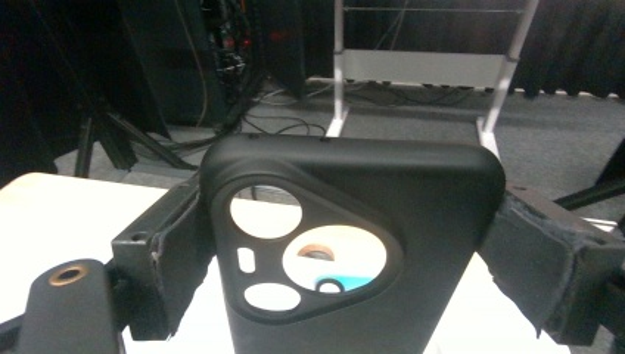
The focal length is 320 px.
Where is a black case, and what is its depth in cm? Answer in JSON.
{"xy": [414, 192], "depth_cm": 7.9}
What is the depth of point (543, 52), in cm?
175.2
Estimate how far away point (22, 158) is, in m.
1.20
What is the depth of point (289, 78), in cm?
175.1
